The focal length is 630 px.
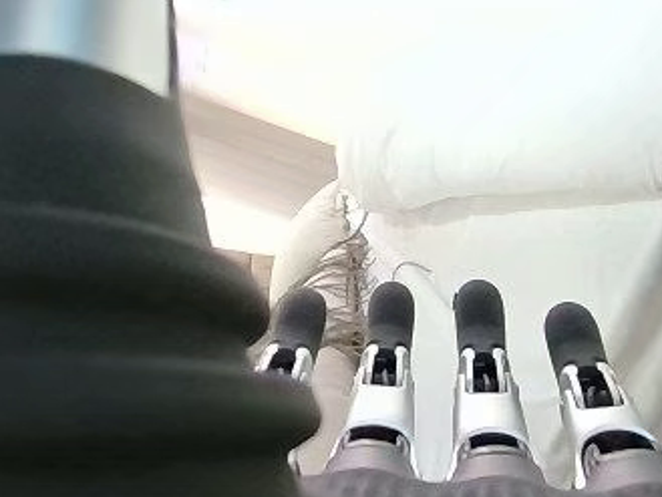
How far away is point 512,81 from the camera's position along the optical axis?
0.67 metres

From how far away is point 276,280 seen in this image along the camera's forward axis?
1.72 meters

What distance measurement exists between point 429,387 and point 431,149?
320 mm

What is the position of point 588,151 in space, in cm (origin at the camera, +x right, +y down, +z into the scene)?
(24.6, -9.2, 57.0)

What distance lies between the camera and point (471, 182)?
77.9 cm

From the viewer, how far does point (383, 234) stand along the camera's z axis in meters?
1.31

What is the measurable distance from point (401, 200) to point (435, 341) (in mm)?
251

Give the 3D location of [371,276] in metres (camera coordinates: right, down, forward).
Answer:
(0.090, 0.058, 1.322)

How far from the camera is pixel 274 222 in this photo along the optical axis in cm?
264.4

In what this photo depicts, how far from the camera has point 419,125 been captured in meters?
0.86

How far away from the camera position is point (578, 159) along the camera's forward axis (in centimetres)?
58.7

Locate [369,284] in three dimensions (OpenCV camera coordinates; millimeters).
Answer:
(86, 75, 1330)

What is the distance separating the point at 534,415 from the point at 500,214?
29.7cm

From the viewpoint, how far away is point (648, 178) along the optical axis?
0.53 meters

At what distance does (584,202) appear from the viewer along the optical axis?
64.7cm
